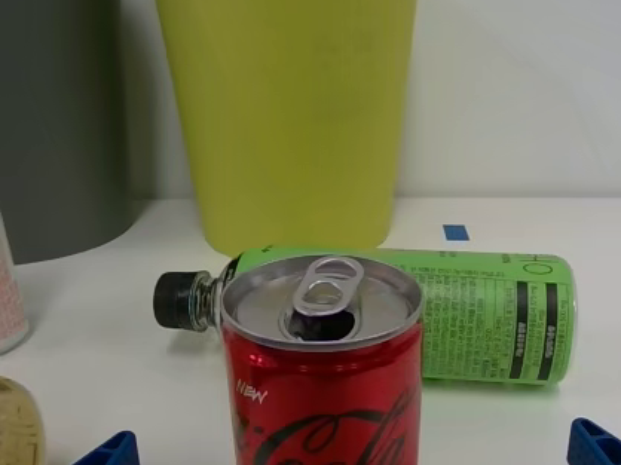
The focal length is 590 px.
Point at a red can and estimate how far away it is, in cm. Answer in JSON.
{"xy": [324, 443], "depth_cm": 13.9}
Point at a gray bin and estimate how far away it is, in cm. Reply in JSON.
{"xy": [60, 77], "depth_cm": 40.4}
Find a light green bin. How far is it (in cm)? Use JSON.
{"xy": [290, 72], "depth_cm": 36.8}
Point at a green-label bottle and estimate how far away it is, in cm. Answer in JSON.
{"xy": [446, 312], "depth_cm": 26.5}
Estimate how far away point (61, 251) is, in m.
0.45
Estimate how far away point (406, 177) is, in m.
0.59
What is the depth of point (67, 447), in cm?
25.2
